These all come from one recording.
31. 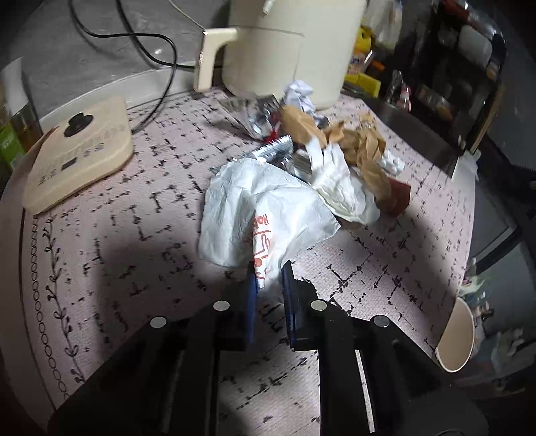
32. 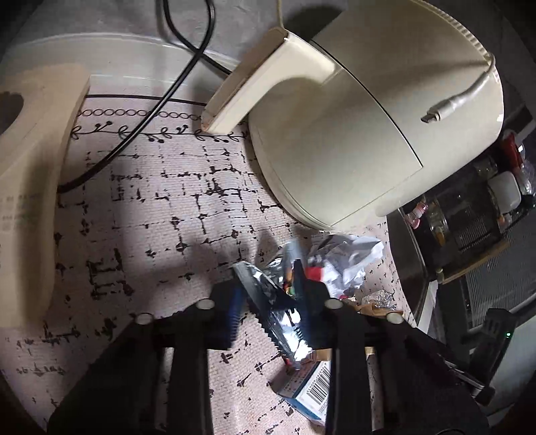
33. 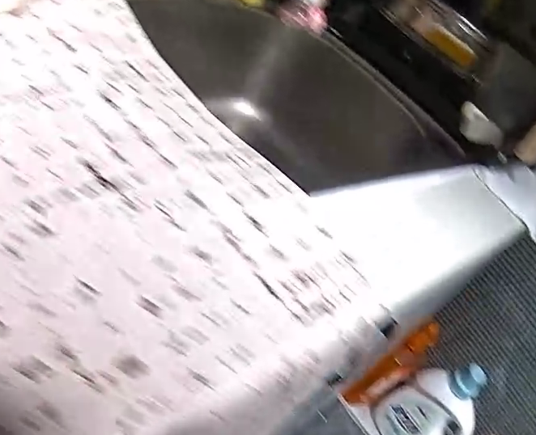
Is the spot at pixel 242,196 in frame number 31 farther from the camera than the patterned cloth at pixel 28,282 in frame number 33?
nope
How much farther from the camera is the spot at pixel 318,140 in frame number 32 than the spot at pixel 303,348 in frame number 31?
87 millimeters
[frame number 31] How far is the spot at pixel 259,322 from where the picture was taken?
120 millimeters
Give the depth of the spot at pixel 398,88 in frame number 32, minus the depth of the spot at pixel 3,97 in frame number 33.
-184 millimeters
